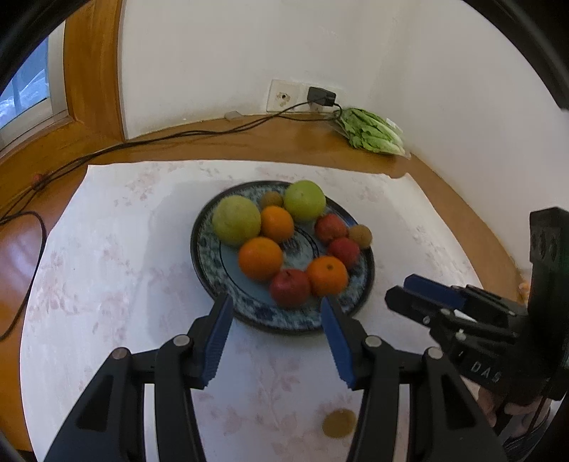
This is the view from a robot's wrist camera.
What depth would a depth sensor at the camera report for point (250, 418), in cm? No need to be exact.
Answer:
11 cm.
Point (168, 78) or point (211, 100): which one is farther away from the camera?
Answer:
Point (211, 100).
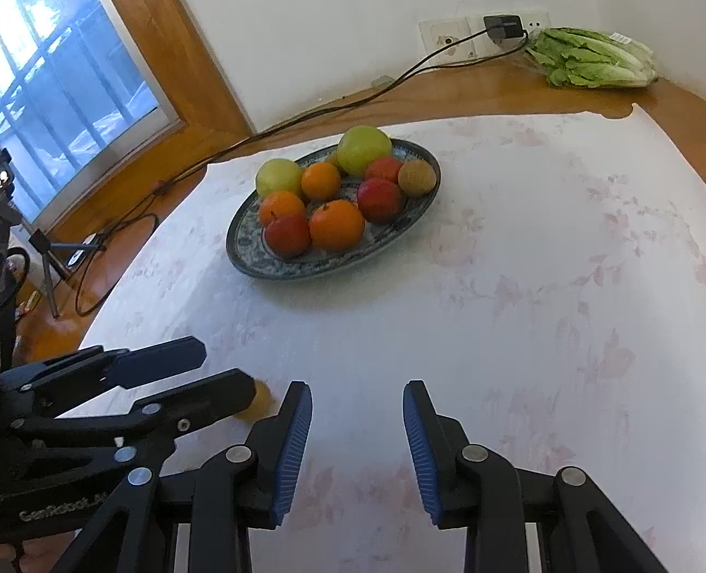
What depth would a depth sensor at the camera report for point (635, 234), in cm? No need to be exact.
Answer:
15 cm.
Point (362, 438) or point (314, 78): which one is farther away from the camera?
Answer:
Point (314, 78).
